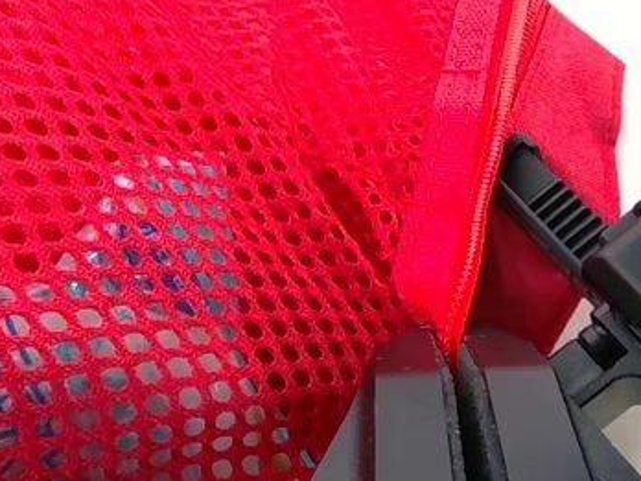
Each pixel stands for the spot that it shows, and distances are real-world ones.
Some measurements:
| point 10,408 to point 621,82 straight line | 17.3 cm. |
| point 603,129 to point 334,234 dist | 8.7 cm. |
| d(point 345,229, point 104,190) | 4.1 cm. |
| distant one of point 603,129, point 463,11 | Point 603,129. |
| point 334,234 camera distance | 12.9 cm. |
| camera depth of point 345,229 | 12.9 cm. |
